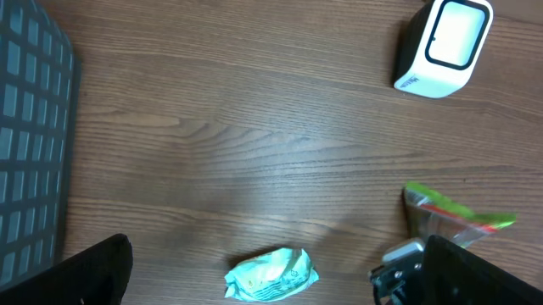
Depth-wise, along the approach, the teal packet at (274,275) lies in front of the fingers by 17.5 cm.
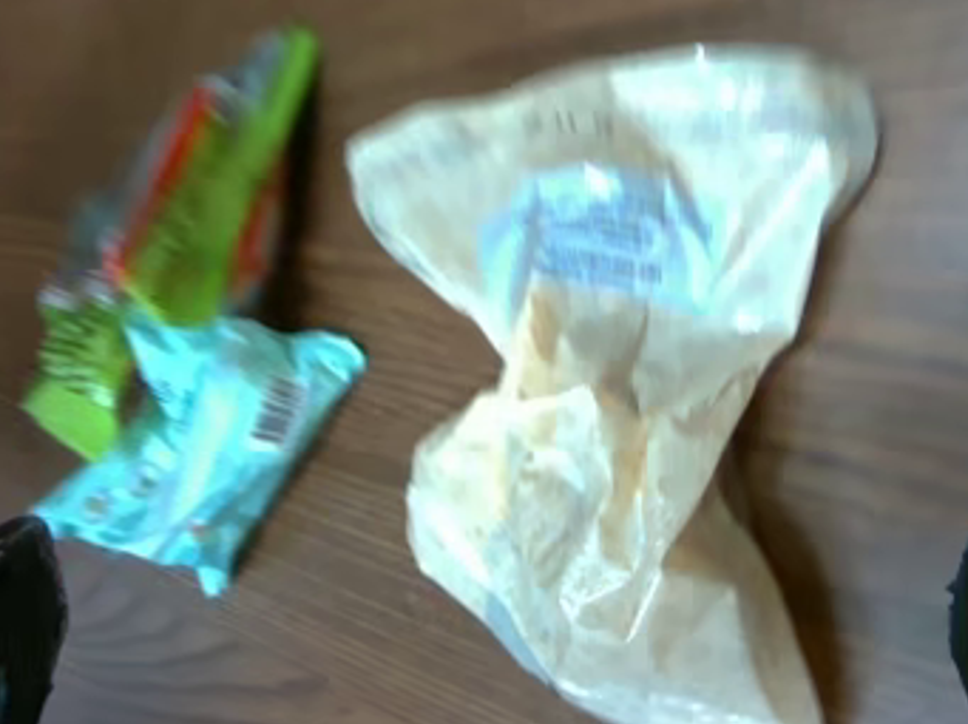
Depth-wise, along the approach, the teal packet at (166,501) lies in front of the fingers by 18.6 cm.
